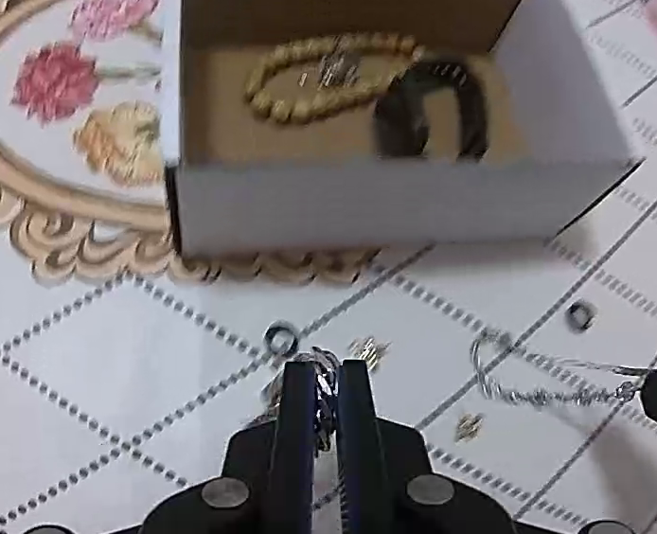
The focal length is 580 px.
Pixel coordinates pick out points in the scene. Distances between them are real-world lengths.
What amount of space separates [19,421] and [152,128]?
5.41 inches

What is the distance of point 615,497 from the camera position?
0.224 meters

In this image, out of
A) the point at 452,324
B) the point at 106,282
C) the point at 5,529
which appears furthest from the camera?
the point at 452,324

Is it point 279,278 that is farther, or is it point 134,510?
point 279,278

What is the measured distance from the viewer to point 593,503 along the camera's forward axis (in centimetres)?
22.2

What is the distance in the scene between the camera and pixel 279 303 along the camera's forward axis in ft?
0.751

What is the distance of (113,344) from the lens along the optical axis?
0.687 feet

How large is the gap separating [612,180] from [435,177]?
0.082 metres

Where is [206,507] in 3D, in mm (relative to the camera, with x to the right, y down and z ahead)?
(-16, 32, 72)

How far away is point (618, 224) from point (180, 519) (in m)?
0.276

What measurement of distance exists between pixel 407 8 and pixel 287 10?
60mm

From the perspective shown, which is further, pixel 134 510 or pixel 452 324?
pixel 452 324

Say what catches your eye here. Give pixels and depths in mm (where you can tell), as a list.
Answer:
- cardboard box (363,212): 210 mm
- silver chain (322,368)

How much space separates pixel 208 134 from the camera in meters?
0.248

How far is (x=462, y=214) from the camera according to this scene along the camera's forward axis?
224 mm

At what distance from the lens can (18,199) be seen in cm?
22.1

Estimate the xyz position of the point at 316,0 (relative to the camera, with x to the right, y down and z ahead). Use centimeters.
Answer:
(-0.5, -12.4, 25.3)

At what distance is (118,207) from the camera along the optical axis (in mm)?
229
